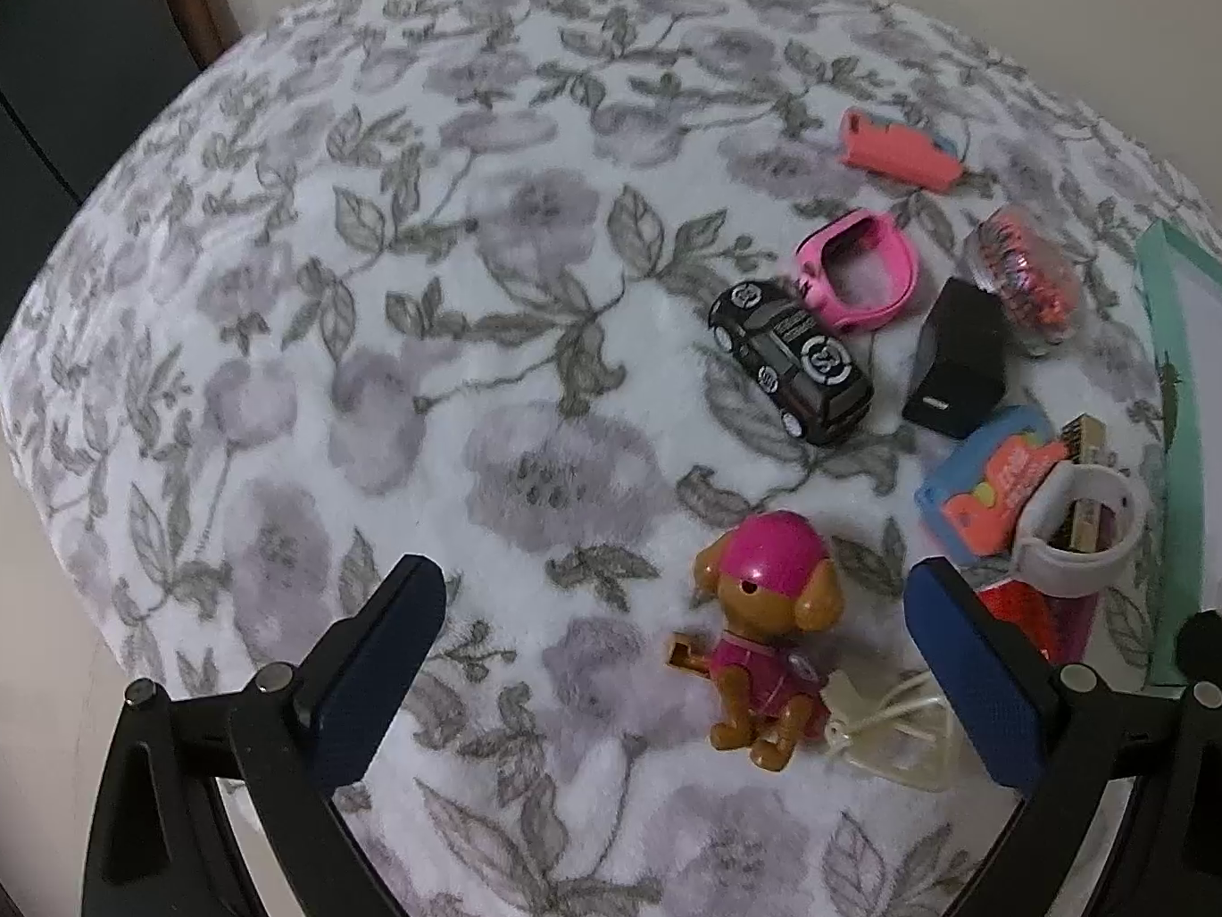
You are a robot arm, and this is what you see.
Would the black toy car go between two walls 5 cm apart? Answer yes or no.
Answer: Yes.
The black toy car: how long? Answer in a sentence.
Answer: Physically, the black toy car is about 7.3 cm in length.
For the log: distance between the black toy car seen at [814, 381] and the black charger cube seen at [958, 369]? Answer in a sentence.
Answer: In the real scene, the black toy car seen at [814, 381] and the black charger cube seen at [958, 369] are separated by 5.4 cm, point to point.
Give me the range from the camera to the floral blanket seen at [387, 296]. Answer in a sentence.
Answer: The camera sees the floral blanket at a depth of 22.3 cm.
